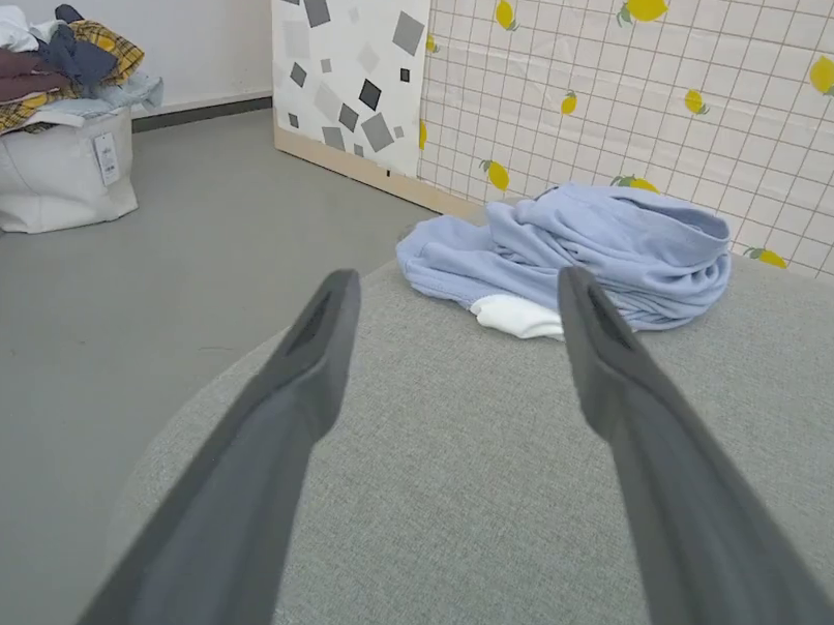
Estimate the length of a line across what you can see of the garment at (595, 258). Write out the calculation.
True size ≈ 23.5 cm
Edges: (406, 278), (731, 245)
Size in the image = √((731 - 406)² + (278 - 245)²) = 327 px
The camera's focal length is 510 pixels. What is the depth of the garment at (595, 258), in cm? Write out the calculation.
Distance from the camera = focal length · true size / size in the image = 510 · 23.5 / 327 = 36.7 cm
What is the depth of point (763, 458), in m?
0.27
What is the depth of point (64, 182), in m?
1.09
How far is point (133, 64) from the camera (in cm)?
109.0
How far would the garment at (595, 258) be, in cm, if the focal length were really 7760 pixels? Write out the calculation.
Distance from the camera = focal length · true size / size in the image = 7760 · 23.5 / 327 = 557.7 cm
